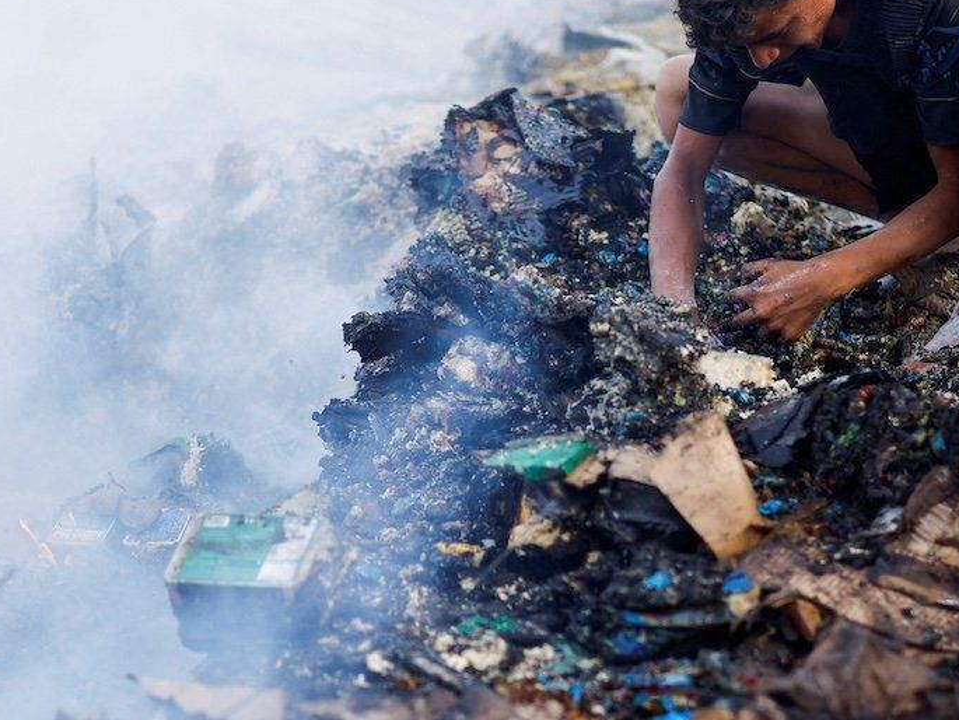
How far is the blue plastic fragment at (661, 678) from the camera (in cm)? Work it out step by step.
Endpoints: (621, 680), (693, 676)
True size ≈ 12.1 cm
Size in pixels = √((693 − 621)² + (680 − 676)²) = 72 px
Focal length ≈ 1180 px
Distance = focal length × true size ÷ size in pixels = 1180 × 12.1 ÷ 72 = 198.3 cm
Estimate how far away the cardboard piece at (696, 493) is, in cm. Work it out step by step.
Endpoints: (679, 423), (739, 556)
True size ≈ 27.6 cm
Size in pixels = √((739 − 679)² + (556 − 423)²) = 146 px
Distance = focal length × true size ÷ size in pixels = 1180 × 27.6 ÷ 146 = 223.1 cm
